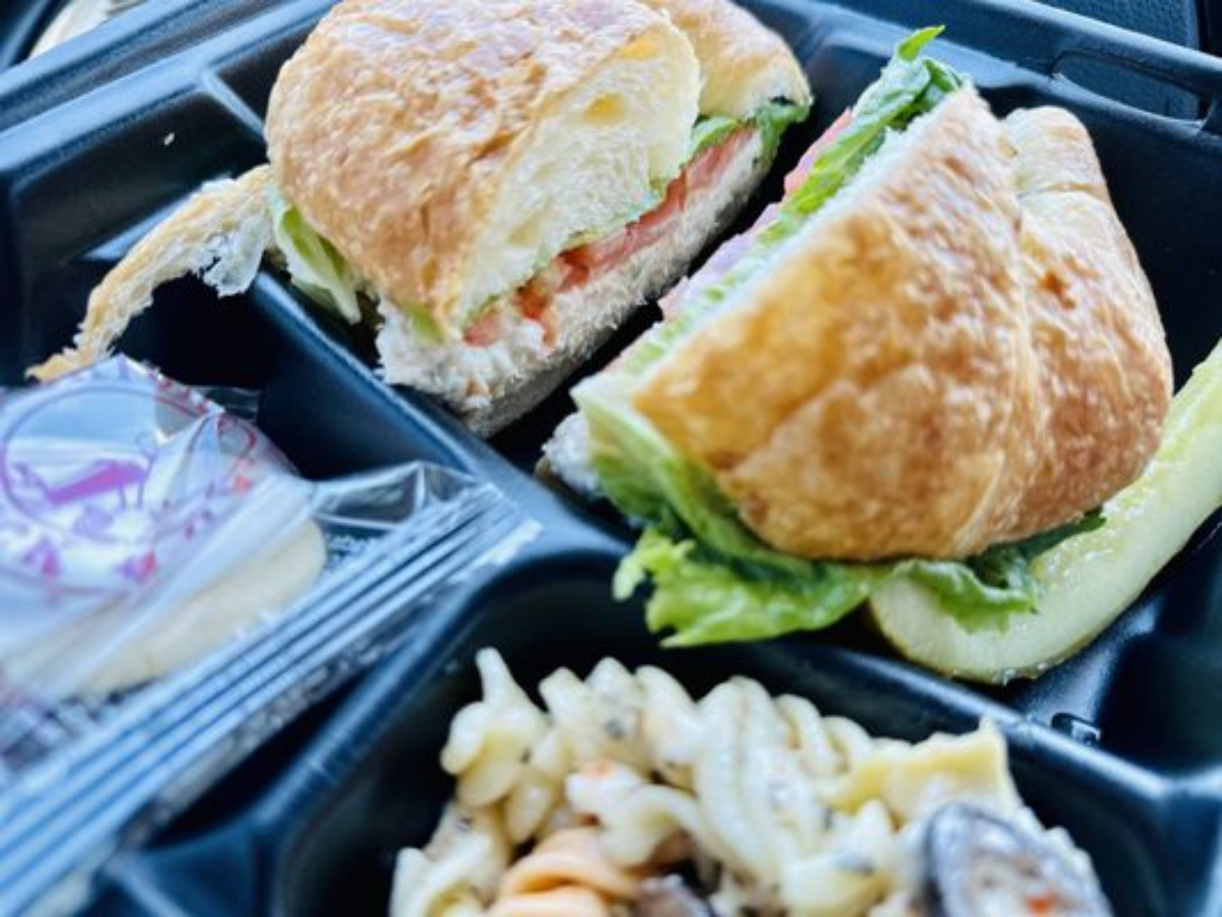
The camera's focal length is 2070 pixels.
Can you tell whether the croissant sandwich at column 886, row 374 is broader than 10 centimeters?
No
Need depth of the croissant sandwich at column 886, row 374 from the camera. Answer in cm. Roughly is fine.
Approx. 32 centimeters
